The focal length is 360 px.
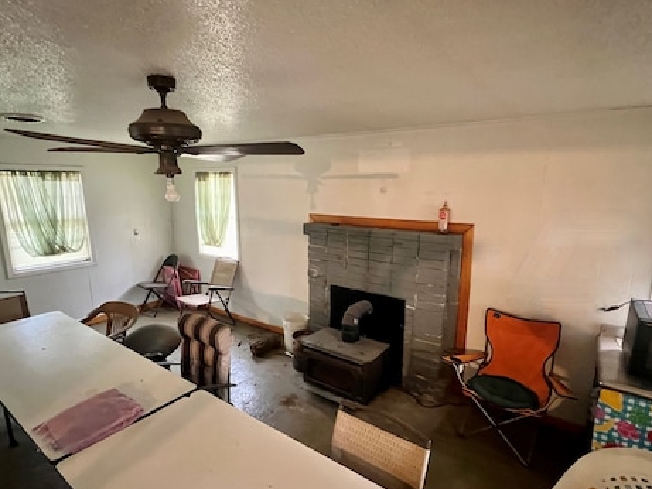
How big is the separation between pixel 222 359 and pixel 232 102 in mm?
1564

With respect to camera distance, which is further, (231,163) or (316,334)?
(231,163)

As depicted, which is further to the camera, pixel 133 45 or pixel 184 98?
pixel 184 98

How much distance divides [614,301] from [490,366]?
0.96 meters

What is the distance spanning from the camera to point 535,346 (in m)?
2.63

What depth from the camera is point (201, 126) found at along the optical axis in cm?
299

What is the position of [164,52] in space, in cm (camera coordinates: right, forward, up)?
(-59, 134, 70)

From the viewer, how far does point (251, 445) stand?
1.44m

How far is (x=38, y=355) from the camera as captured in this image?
88.8 inches

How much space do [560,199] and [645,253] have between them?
60 centimetres

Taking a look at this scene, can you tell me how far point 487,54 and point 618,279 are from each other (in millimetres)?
1968

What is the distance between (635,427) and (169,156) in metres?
2.83

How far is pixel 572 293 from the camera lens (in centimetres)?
256

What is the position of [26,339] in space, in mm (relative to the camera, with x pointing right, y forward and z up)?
(-2114, 2497, -679)

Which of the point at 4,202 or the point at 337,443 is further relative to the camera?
the point at 4,202

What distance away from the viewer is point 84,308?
468 centimetres

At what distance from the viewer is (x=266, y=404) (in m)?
3.03

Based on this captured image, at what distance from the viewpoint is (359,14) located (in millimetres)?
1030

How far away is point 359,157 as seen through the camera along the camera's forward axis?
348cm

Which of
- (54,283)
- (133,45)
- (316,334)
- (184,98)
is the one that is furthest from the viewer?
(54,283)

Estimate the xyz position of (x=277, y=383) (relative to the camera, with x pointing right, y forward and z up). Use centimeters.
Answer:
(-46, 338, -134)

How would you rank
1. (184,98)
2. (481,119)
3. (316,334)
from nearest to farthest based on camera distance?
(184,98) < (481,119) < (316,334)

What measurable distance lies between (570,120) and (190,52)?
96.2 inches
